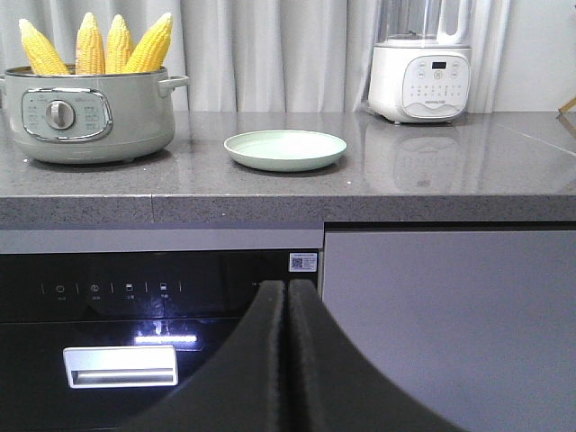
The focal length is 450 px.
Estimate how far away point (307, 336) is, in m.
0.088
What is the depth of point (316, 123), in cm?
103.8
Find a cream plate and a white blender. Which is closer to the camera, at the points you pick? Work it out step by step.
Cream plate: at (268, 150), depth ≈ 77.0 cm
White blender: at (420, 60), depth ≈ 95.6 cm
Compare the depths: 77.0 < 95.6
Closer: cream plate
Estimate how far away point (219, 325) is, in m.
0.674
